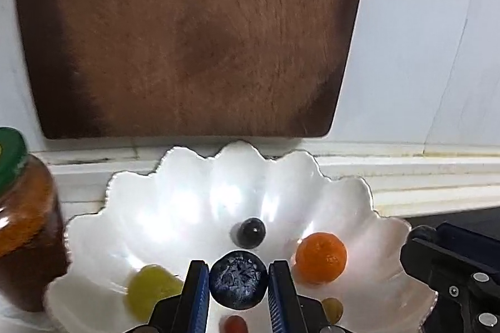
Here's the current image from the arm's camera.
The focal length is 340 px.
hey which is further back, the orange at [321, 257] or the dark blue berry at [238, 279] The orange
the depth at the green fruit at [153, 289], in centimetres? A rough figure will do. 23 cm
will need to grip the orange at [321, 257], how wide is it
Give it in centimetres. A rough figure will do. 5 cm
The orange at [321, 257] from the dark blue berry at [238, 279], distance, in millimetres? 177 mm
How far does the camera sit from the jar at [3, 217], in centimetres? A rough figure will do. 19 cm
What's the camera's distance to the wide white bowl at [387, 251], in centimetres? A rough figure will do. 27 cm
